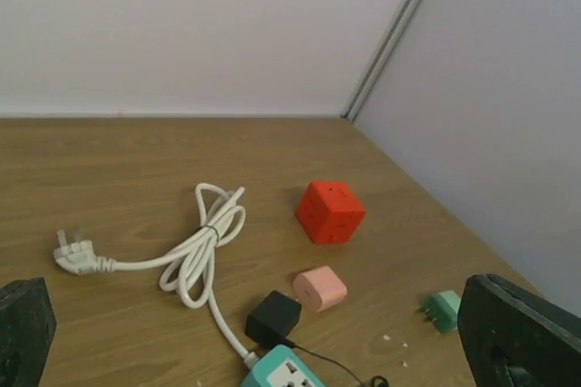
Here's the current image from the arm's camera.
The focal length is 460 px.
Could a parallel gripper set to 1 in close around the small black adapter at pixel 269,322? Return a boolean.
false
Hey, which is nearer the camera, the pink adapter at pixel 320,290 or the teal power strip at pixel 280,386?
teal power strip
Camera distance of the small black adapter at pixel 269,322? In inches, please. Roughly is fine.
17
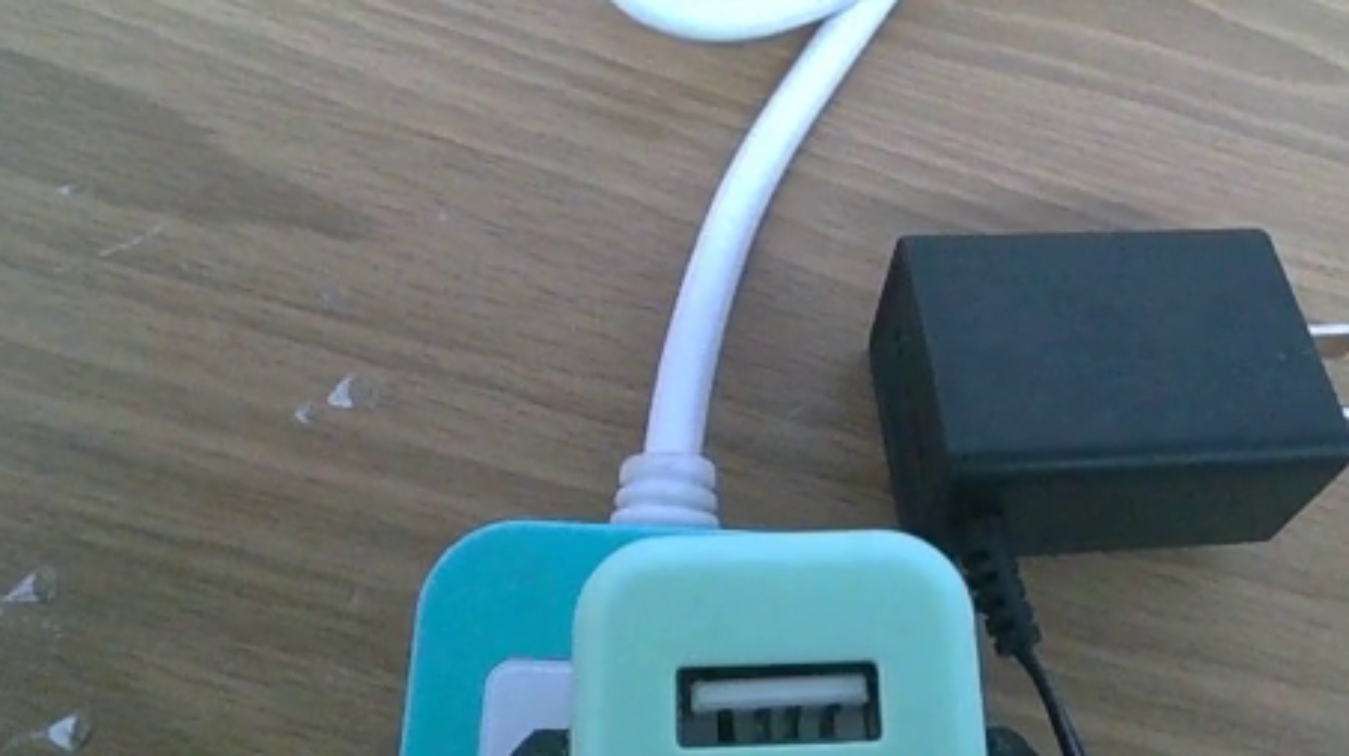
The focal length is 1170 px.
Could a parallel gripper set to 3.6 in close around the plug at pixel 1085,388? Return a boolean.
true
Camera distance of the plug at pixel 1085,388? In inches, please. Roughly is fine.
5
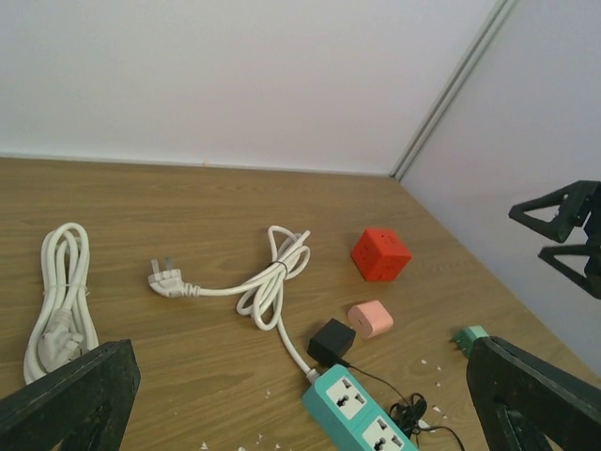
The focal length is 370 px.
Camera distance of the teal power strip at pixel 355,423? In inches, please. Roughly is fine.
14
